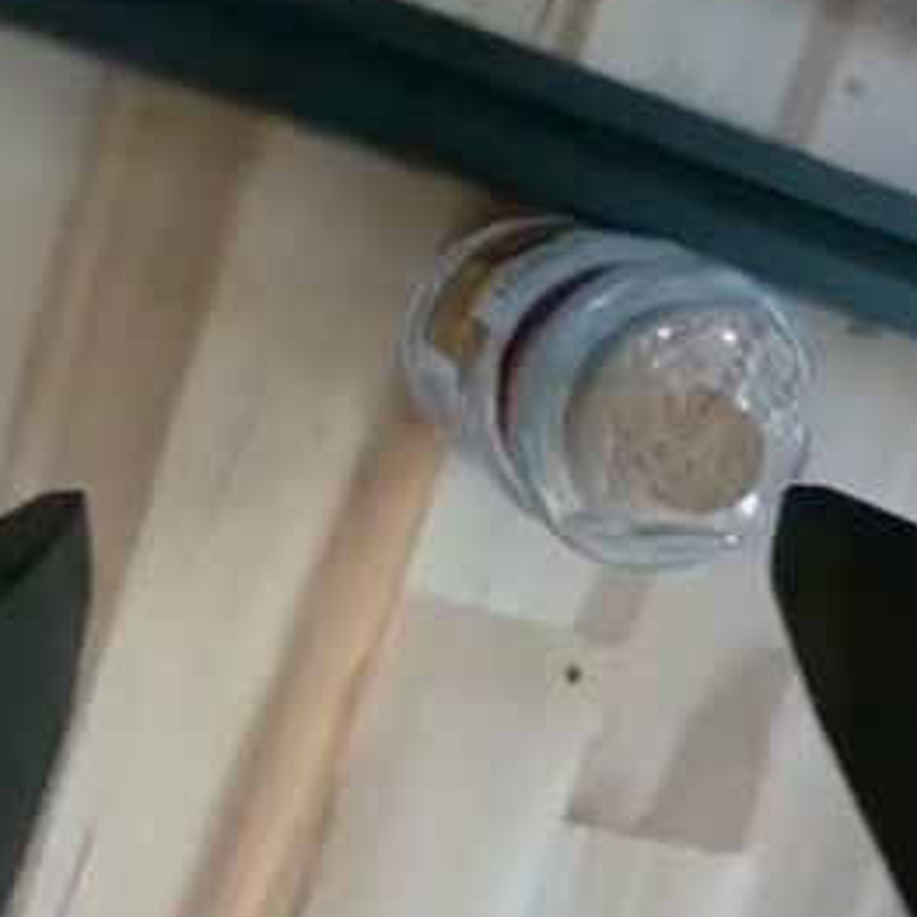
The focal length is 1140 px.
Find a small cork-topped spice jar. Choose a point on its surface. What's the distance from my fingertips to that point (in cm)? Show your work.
Where the fingertips would meet: pixel (437, 535), depth ≈ 11.0 cm
Small cork-topped spice jar: pixel (607, 358), depth ≈ 13.0 cm
Forward = object depth - fingertip depth = 13.0 - 11.0 = 2.0 cm
Right of the fingertips ≈ 2.1 cm
Down from the fingertips ≈ -1.7 cm
Total distance = √(forward² + right² + down²) = √(2.0² + 2.1² + (-1.7)²) = 3.4 cm
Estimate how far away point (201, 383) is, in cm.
17.6
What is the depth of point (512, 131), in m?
0.160
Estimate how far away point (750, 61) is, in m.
0.185
